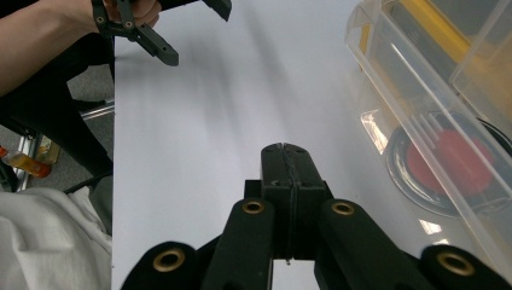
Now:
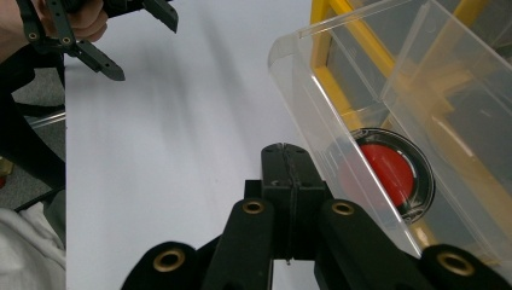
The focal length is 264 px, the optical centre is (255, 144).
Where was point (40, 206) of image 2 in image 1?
[86, 190]
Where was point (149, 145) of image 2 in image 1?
[193, 134]
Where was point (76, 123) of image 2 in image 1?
[125, 111]
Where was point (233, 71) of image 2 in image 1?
[278, 64]
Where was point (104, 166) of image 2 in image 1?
[149, 153]
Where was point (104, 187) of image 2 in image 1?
[149, 173]
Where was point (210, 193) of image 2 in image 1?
hidden
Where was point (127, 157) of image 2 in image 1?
[171, 145]
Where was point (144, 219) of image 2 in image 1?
[187, 206]
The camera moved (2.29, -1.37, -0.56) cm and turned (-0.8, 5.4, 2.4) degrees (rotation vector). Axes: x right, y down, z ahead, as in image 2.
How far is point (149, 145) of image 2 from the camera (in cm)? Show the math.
In image 1: (193, 134)
Lens distortion: small
Without the rotation = (193, 134) rotated by (0.8, -5.4, -2.4) degrees = (166, 133)
Disparity in x = 166 - 149 = 17 px
Pixels from centre = 166 - 255 = -89 px
Depth = (focal length * move right - pixels from centre * move ahead) / disparity = (264 * 2.29 - (-89) * (-0.56)) / 17 = (604.56 - 49.84) / 17 = 554.72 / 17 = 32.6 cm
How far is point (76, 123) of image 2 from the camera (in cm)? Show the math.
In image 1: (125, 111)
Lens distortion: small
Without the rotation = (125, 111) rotated by (0.8, -5.4, -2.4) degrees = (91, 112)
Disparity in x = 91 - 76 = 15 px
Pixels from centre = 91 - 255 = -164 px
Depth = (focal length * move right - pixels from centre * move ahead) / disparity = (264 * 2.29 - (-164) * (-0.56)) / 15 = (604.56 - 91.84) / 15 = 512.72 / 15 = 34.2 cm
